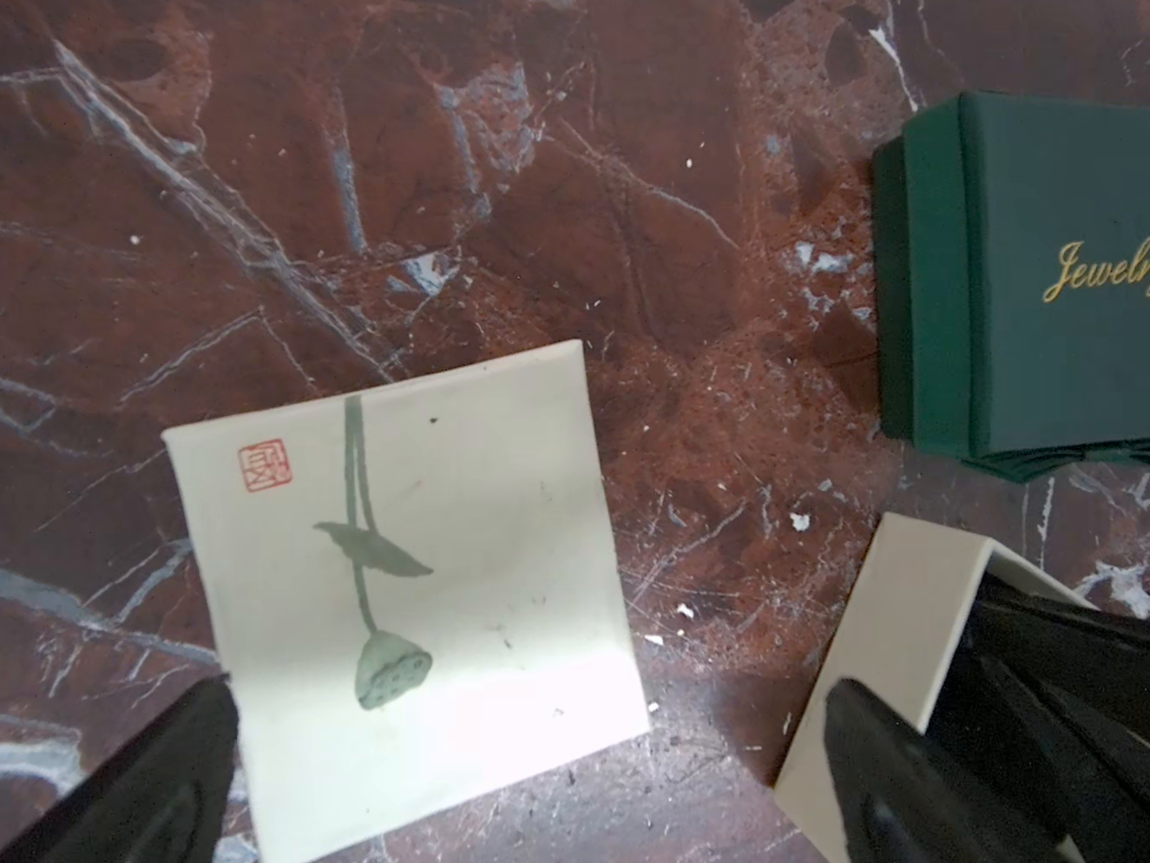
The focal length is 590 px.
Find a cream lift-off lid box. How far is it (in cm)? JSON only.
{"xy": [397, 517], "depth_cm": 12.4}
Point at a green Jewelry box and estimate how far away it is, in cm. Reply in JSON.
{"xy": [1045, 206], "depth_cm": 14.6}
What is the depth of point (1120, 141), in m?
0.152
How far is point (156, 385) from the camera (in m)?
0.133
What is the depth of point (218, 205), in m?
0.136
